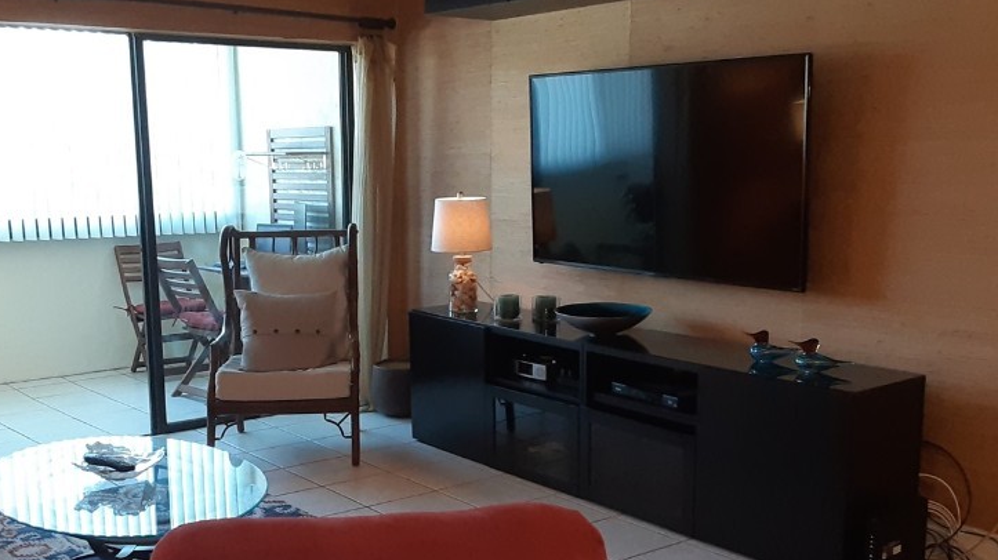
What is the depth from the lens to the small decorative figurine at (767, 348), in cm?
396.2
